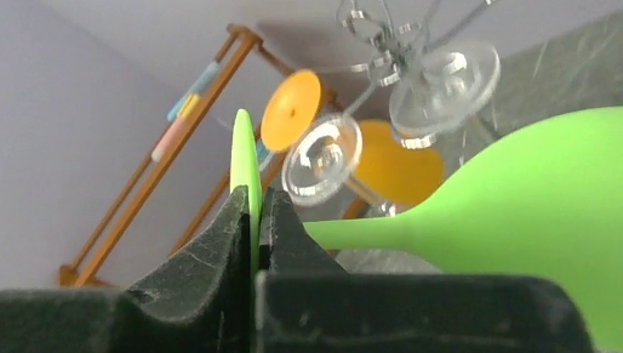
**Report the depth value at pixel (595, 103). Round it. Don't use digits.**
Twenty-five inches

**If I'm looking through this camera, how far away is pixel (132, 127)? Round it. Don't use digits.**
Thirty-nine inches

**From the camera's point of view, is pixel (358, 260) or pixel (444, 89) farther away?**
Pixel (358, 260)

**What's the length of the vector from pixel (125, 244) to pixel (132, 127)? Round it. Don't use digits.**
Nine inches

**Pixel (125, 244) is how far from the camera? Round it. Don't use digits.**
Thirty-six inches

